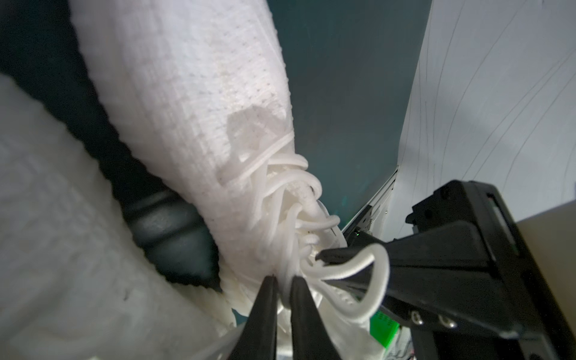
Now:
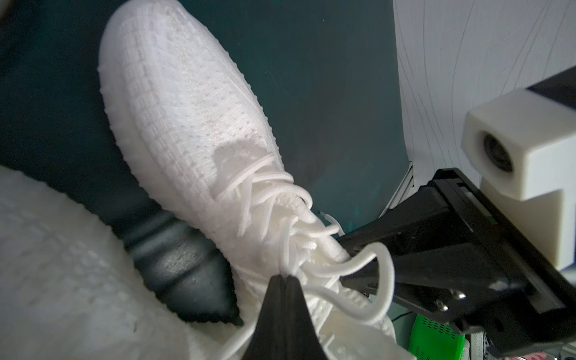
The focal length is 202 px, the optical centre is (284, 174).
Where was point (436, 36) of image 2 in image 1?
[460, 48]
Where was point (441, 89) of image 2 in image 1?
[446, 104]
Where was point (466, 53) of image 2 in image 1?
[481, 75]
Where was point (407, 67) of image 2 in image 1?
[422, 72]
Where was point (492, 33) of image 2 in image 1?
[511, 62]
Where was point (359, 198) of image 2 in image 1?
[348, 189]
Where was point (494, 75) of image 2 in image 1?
[498, 105]
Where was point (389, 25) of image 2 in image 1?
[422, 20]
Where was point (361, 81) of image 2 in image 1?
[383, 72]
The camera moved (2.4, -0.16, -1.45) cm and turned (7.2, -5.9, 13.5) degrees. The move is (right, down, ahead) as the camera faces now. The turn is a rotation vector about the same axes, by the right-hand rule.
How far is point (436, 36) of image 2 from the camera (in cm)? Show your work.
Same point in image 1: (460, 48)
Lens distortion: small, but non-square pixels can throw off triangulation
Depth ≈ 44.3 cm
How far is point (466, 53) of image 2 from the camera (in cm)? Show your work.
Same point in image 1: (481, 75)
Lens distortion: small, but non-square pixels can throw off triangulation
Depth ≈ 42.5 cm
